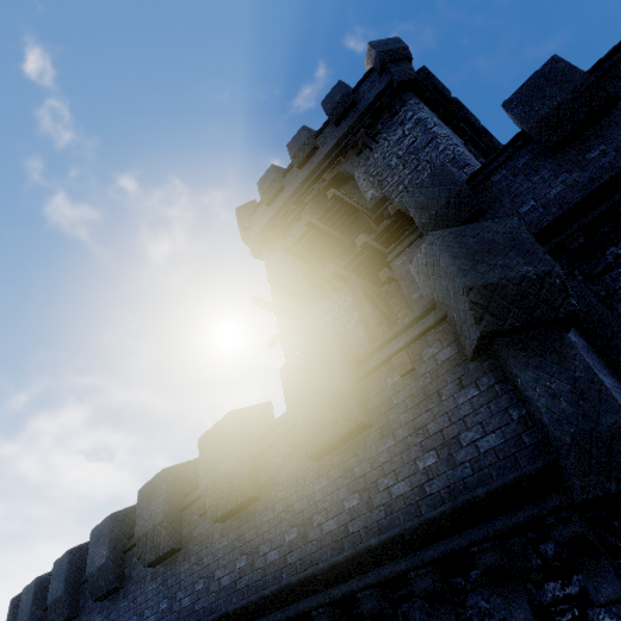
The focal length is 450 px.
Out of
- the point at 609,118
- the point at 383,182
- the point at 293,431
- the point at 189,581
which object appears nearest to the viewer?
the point at 293,431

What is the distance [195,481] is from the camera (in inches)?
421

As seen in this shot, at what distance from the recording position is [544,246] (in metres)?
9.23

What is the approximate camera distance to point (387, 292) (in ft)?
49.3

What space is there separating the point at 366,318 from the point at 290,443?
17.9ft

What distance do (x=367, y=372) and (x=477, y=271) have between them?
8.07ft

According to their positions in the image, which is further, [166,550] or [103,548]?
[103,548]

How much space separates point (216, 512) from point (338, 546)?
3134 mm

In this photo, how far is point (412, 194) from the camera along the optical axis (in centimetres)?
1151

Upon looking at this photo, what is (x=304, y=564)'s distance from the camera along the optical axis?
7439 mm

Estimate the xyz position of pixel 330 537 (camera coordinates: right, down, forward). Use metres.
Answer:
(0.29, 3.55, 7.23)

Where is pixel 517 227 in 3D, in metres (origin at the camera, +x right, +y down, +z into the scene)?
(3.04, -1.23, 6.74)

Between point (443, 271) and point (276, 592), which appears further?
point (276, 592)

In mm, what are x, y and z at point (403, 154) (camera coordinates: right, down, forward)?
(3406, -5799, 16614)

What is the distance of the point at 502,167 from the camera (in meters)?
10.4

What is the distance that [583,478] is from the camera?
4960mm

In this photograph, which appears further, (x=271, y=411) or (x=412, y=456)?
(x=271, y=411)

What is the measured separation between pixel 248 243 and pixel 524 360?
59.3 feet

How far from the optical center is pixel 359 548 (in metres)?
6.70

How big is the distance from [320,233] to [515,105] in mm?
7601

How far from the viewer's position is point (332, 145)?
19.4 meters

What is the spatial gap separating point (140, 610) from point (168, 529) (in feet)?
7.51

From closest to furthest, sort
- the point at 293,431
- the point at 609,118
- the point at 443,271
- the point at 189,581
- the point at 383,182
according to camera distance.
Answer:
the point at 443,271 < the point at 293,431 < the point at 609,118 < the point at 189,581 < the point at 383,182
